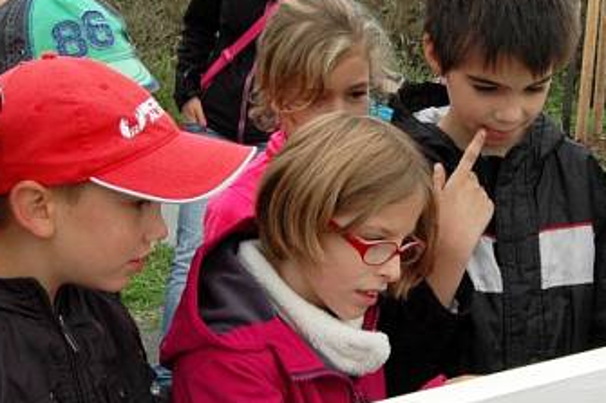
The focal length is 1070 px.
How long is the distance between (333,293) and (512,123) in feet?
1.74

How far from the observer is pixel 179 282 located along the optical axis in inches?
147

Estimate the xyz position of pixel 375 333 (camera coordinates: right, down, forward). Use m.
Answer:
(0.11, 0.20, 1.65)

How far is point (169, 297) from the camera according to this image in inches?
149

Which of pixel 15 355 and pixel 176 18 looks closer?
pixel 15 355

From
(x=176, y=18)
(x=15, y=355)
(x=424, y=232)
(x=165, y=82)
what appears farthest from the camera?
(x=176, y=18)

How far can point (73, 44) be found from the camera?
247 cm

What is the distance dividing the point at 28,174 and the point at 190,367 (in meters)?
0.38

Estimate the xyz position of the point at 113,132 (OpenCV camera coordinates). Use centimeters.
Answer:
(-29, -10, 164)

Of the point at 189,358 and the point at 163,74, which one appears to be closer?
the point at 189,358

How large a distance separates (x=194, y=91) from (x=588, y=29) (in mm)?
5811

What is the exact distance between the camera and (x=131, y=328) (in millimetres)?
1807

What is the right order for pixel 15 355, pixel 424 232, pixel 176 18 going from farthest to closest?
pixel 176 18 > pixel 424 232 > pixel 15 355

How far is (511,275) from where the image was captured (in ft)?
6.41

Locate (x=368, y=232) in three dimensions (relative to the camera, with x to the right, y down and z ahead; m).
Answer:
(0.10, 0.05, 1.64)

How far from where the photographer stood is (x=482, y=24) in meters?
2.00

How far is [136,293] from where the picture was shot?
5.37 meters

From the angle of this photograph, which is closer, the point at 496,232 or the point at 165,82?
the point at 496,232

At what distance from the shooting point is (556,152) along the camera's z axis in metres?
2.04

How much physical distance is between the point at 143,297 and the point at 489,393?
4361mm

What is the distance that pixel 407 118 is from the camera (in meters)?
2.12

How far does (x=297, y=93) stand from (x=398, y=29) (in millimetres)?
11760

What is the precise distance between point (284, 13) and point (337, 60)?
8.5 inches
